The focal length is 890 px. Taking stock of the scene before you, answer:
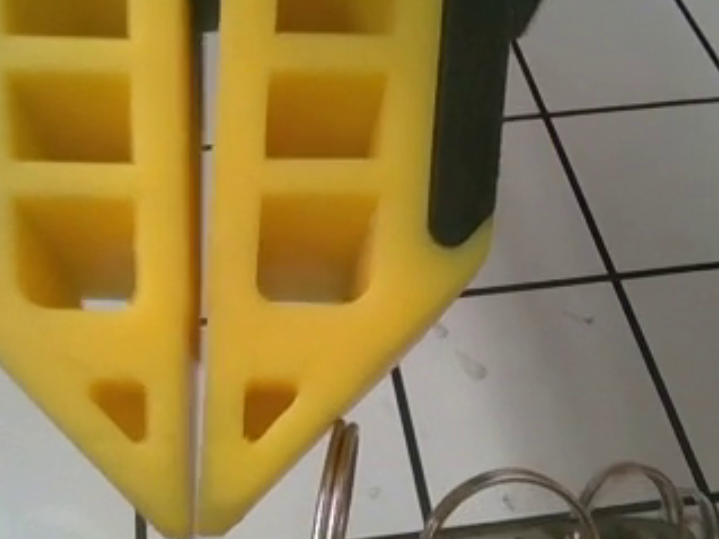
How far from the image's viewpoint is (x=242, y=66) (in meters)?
0.08

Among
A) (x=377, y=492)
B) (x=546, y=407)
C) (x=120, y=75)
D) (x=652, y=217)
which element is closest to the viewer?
(x=120, y=75)

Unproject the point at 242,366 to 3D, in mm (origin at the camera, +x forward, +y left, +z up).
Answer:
(80, 11, -9)

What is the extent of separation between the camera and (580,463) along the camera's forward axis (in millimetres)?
328

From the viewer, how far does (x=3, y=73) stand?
0.247ft

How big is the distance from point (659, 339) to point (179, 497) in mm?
314

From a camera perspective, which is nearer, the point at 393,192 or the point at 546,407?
the point at 393,192

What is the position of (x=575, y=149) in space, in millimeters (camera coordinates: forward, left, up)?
(429, -102, 56)

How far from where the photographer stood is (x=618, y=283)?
0.38 meters

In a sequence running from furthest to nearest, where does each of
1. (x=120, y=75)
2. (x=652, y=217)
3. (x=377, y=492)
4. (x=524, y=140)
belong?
(x=524, y=140)
(x=652, y=217)
(x=377, y=492)
(x=120, y=75)

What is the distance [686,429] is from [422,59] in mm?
295

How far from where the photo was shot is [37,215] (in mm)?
80

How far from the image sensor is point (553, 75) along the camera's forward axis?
46.0 cm

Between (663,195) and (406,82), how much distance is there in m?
0.36

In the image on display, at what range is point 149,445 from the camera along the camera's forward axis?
3.16 inches

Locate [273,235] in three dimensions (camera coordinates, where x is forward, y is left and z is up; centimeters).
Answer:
(8.4, 0.8, 0.3)

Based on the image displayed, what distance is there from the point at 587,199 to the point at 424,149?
342 millimetres

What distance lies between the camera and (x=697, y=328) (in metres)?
0.37

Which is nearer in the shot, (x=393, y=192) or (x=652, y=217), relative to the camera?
(x=393, y=192)

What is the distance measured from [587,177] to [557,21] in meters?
0.12

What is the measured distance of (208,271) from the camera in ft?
0.26

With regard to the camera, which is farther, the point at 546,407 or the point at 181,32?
the point at 546,407
